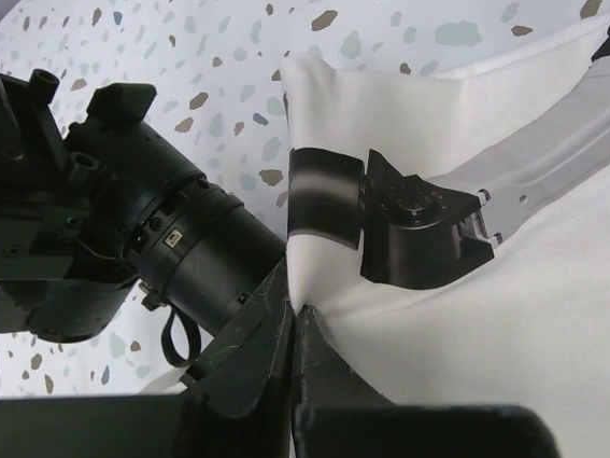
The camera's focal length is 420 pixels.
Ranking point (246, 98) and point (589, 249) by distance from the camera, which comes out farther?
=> point (246, 98)
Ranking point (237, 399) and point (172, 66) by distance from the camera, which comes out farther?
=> point (172, 66)
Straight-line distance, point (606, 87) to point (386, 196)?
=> 0.108 m
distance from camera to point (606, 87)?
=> 0.180 m
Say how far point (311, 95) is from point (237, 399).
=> 0.151 m
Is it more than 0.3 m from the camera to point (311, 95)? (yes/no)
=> no
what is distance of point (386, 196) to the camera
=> 0.184 m
